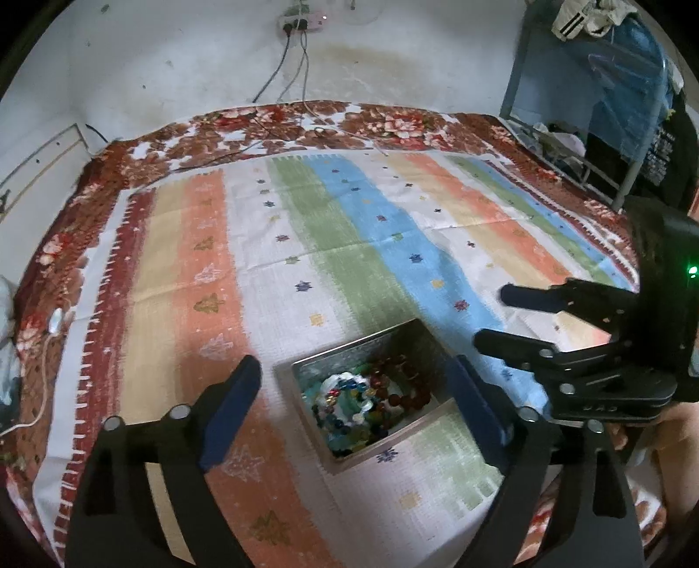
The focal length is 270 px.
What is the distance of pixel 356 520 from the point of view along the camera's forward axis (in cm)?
17.5

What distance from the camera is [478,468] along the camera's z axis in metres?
0.215

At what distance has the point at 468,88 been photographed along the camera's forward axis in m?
1.026

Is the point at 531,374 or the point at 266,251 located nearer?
the point at 531,374

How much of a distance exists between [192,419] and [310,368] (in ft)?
0.542

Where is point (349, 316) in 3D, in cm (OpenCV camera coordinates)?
(-0.6, 3.5, 33.9)

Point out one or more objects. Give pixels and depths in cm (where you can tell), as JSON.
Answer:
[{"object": "dark red bead bracelet", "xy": [408, 386]}, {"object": "floral blanket", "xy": [271, 127], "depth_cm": 79.4}, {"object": "small square metal box", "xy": [395, 430]}, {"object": "striped cloth", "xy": [305, 244], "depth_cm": 42.5}]

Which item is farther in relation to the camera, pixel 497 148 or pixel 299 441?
pixel 497 148

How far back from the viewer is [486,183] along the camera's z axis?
74.2 centimetres

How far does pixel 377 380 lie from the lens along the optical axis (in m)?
0.261

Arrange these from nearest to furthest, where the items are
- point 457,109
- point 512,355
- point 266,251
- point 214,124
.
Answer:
point 512,355 → point 266,251 → point 214,124 → point 457,109

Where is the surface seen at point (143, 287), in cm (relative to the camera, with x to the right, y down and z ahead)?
(-32.4, -0.2, 32.0)

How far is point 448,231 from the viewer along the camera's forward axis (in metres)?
0.501

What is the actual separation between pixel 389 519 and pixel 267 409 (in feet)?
0.531

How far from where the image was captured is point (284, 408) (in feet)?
0.797

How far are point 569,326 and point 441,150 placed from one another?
2.620 ft

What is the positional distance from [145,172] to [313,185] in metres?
0.533

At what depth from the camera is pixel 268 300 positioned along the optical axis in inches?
13.32
